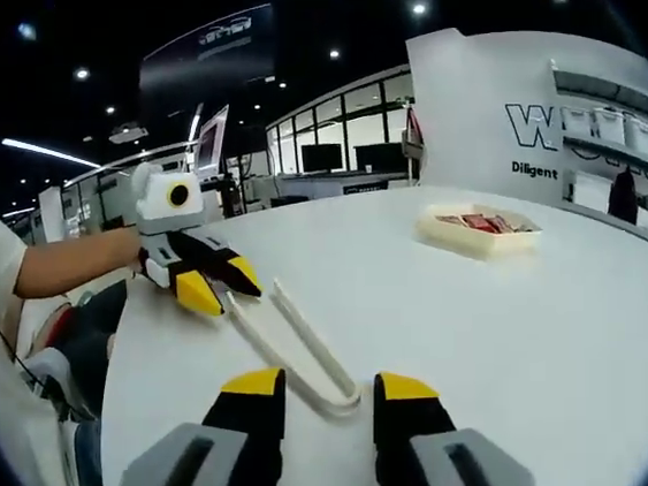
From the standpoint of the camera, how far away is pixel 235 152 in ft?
7.76

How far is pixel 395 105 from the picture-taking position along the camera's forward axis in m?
3.18

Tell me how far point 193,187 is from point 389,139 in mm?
3789

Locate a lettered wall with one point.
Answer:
(536,135)

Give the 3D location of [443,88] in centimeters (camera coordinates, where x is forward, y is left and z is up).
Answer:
(202.7, -129.2, 173.5)

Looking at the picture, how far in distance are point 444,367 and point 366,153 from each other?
3.55m

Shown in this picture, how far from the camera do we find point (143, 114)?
0.69 metres

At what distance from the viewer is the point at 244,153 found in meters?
2.41

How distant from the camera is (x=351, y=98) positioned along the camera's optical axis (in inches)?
149.47

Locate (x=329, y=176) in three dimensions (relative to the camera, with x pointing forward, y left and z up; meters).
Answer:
(2.398, -0.058, 0.673)

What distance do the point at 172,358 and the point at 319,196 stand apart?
241.7cm

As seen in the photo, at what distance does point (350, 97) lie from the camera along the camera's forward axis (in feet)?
12.47

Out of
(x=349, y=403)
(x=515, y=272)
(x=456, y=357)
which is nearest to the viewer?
(x=349, y=403)

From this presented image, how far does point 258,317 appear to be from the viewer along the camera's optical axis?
0.20m

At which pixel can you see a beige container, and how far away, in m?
(479, 232), 0.258 m

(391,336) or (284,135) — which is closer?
(391,336)

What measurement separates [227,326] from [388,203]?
54.5 centimetres

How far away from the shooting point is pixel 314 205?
0.68 m

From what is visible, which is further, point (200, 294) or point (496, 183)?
point (496, 183)
